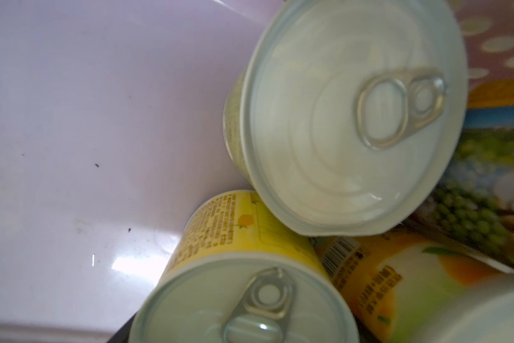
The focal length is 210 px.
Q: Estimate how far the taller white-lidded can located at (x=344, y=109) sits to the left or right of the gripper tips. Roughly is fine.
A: Right by 3 centimeters.
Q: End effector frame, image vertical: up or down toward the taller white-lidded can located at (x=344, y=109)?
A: Up.
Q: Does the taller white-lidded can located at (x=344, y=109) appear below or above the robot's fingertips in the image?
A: Above.
